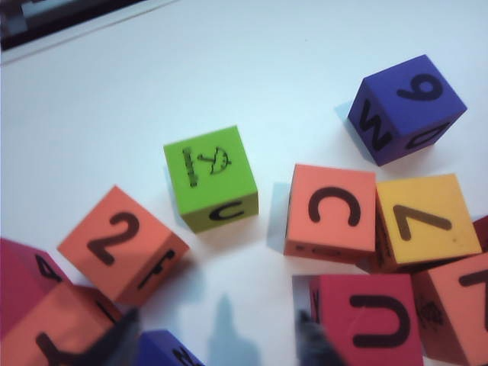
In a pixel editor, which arrow, left or right, would you hold to drag a marker placed on the orange block at (119, 247) over to the green block at (214, 184)?

right

If the robot visits the green block at (214, 184) first and then the orange block at (119, 247), which way does it travel between them, right or left?

left

